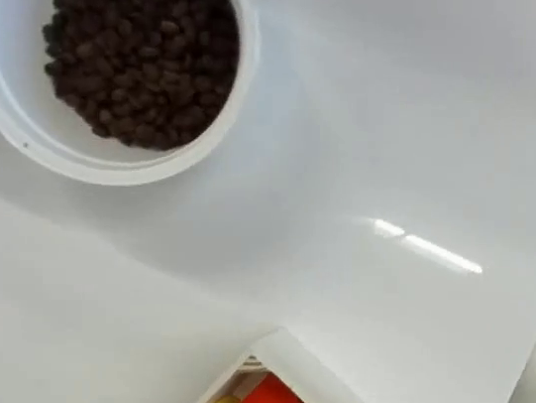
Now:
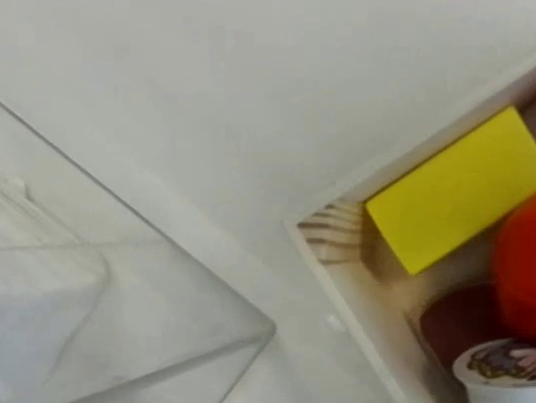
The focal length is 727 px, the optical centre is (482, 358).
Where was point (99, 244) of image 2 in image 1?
out of view
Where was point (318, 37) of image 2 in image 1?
[105, 373]
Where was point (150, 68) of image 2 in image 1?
out of view
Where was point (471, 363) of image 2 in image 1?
out of view
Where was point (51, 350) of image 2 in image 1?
out of view
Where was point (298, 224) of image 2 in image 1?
out of view
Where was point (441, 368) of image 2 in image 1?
out of view
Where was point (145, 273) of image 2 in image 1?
out of view
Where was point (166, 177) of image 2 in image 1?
out of view
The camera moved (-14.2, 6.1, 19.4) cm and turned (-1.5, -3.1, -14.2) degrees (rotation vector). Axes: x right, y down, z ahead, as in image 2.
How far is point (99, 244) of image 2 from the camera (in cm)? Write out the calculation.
Match in image 1: out of view, so can't triangulate
Estimated depth ≈ 28.9 cm
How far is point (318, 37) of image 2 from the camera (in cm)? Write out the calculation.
Match in image 1: (105, 373)
Lens distortion: small
With the camera's turn undone = (105, 373) rotated by (1.5, 3.1, 14.2) degrees = (163, 268)
Parallax in y = 268 − 37 = 231 px
Pixels from centre = 268 − 358 = -90 px
Depth = (focal length × move down − pixels from centre × move ahead) ÷ parallax = (727 × 6.1 − (-90) × 19.4) ÷ 231 = (4434.7 − (-1746)) ÷ 231 = 6180.7 ÷ 231 = 26.8 cm
